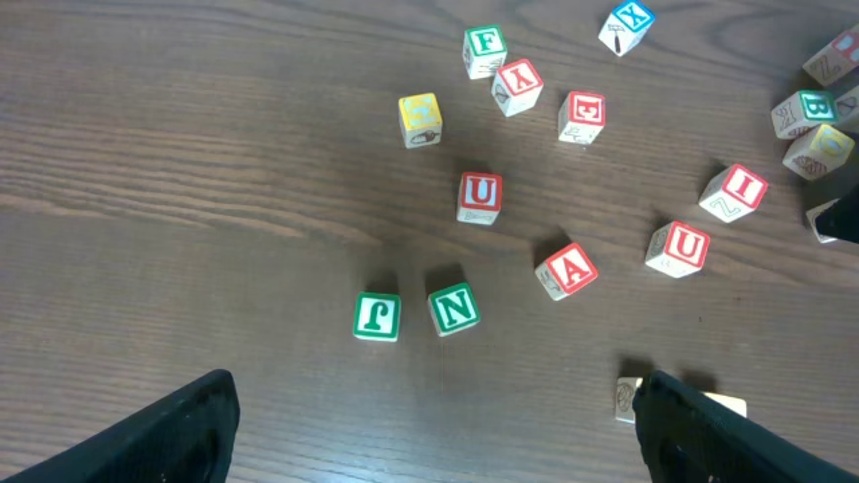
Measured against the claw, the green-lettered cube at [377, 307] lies left.
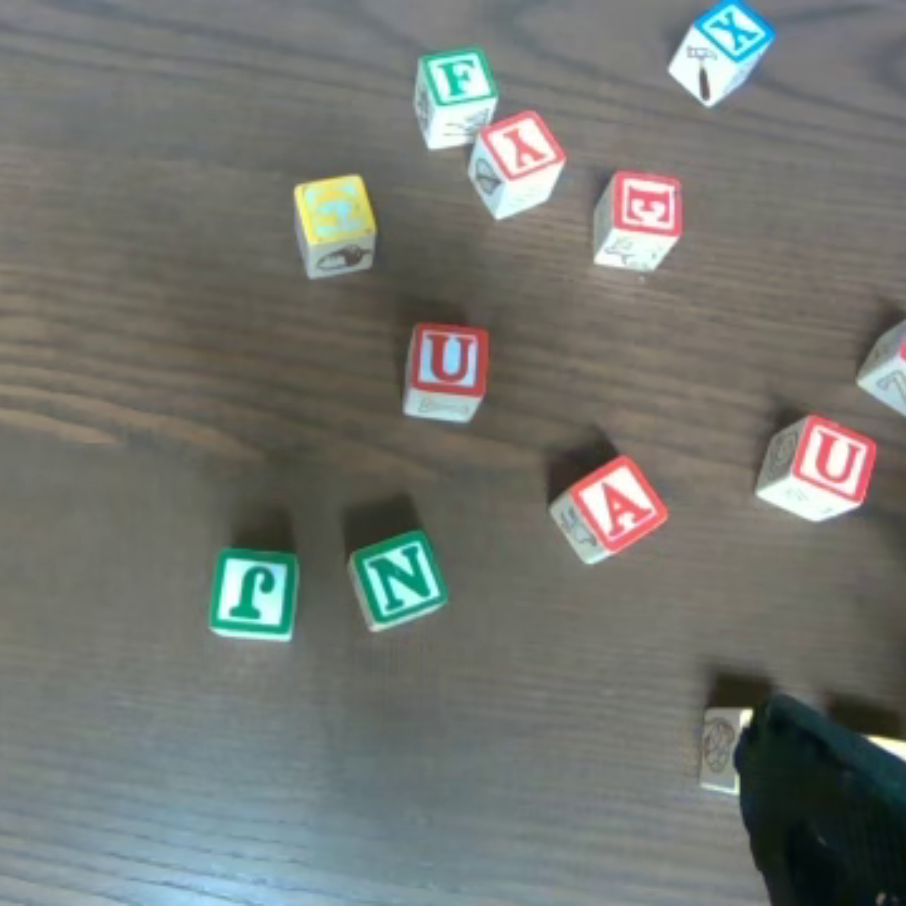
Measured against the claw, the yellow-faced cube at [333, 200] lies left.
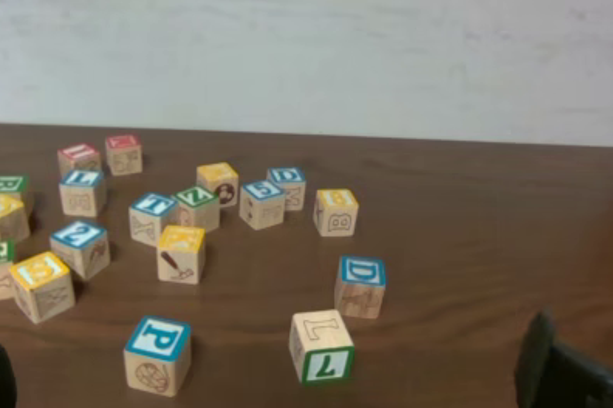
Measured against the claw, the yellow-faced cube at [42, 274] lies left.
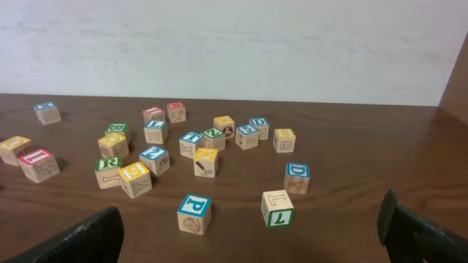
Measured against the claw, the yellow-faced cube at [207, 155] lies left.
